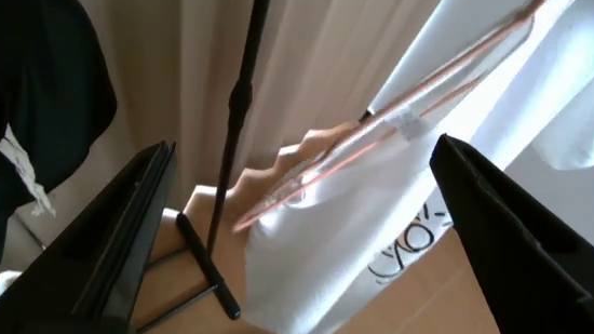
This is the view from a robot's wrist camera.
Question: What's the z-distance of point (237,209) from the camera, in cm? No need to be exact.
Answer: 131 cm.

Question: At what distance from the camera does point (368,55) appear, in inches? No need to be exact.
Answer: 47 in.

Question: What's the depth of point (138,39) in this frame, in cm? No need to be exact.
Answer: 58 cm.

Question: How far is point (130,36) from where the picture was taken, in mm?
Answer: 567 mm.

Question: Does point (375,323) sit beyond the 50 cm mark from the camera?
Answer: Yes.

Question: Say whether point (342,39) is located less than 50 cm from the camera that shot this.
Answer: No.

